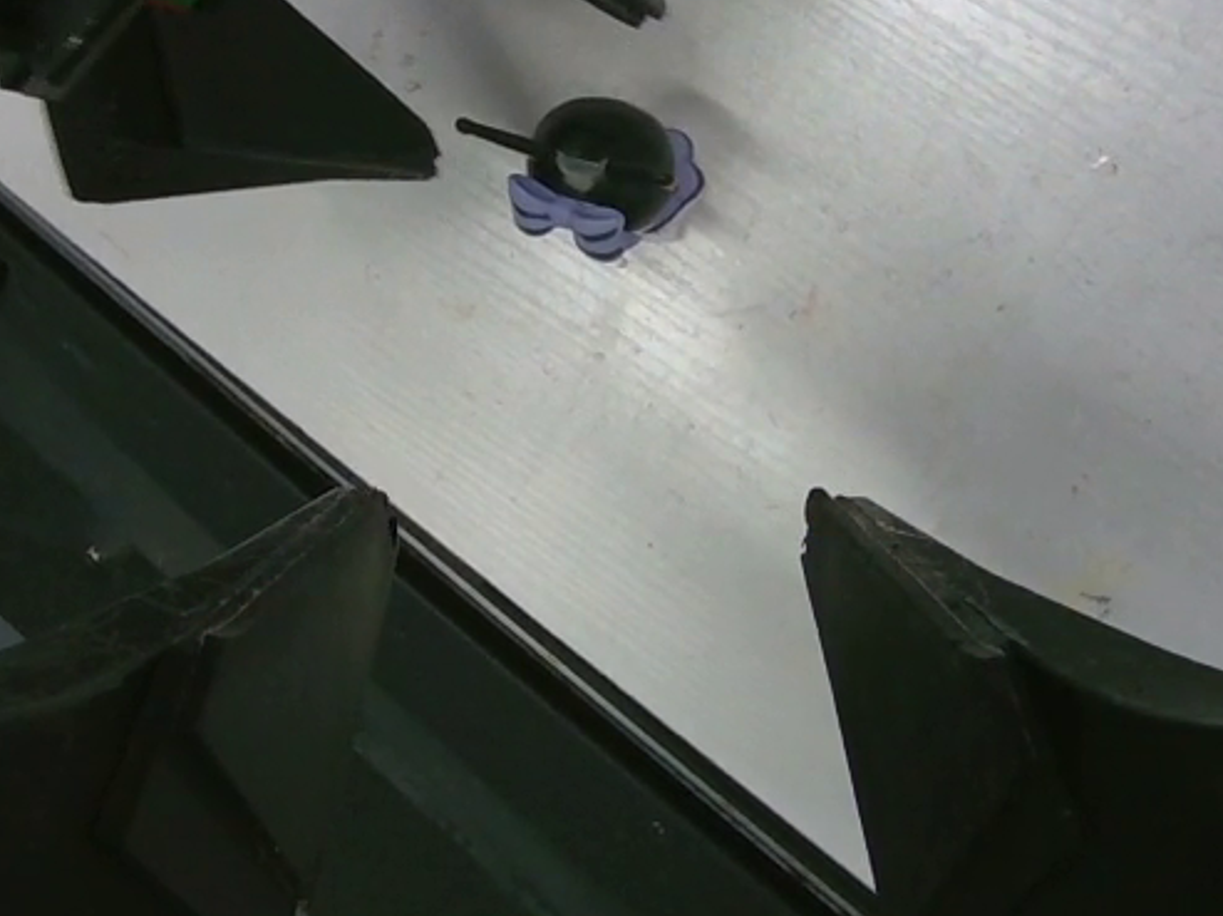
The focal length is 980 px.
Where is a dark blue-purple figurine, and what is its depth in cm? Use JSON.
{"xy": [609, 177], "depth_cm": 22.0}
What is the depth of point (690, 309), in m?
0.265
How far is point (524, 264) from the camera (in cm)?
28.0
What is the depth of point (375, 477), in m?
0.308
